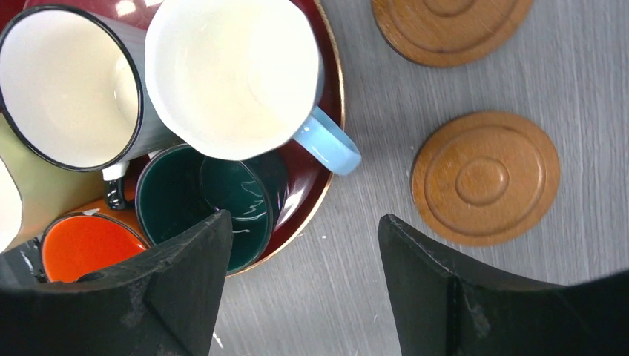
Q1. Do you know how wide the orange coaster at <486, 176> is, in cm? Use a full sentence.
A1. The breadth of the orange coaster at <486, 176> is about 10.9cm.

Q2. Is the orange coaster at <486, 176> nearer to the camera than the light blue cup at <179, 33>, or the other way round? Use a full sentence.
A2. Weighing the light blue cup at <179, 33> against the orange coaster at <486, 176> for camera distance, the nearer is the light blue cup.

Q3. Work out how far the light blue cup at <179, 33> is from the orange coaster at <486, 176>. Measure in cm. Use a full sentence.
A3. Measured in 3D, the distance from the light blue cup at <179, 33> to the orange coaster at <486, 176> is 23.4cm.

